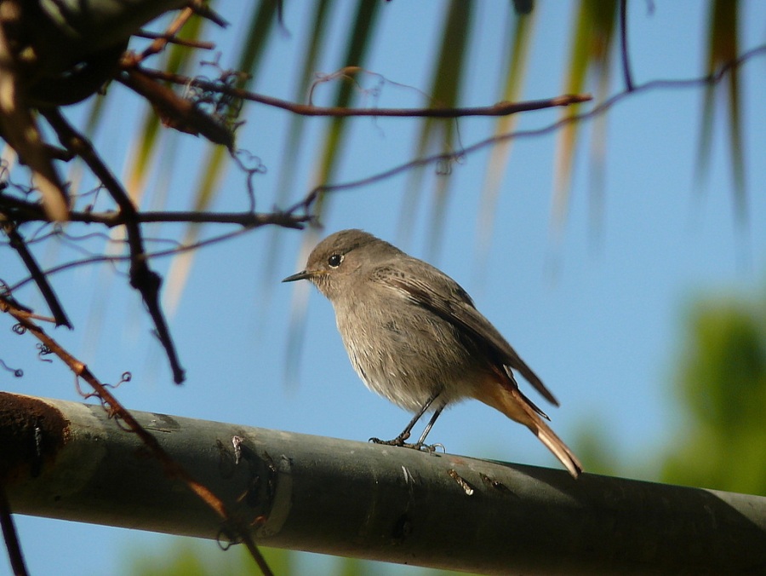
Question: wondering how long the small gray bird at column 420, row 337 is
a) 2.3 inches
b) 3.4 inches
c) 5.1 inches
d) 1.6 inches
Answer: c

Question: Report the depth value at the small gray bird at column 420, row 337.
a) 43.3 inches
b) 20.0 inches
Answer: b

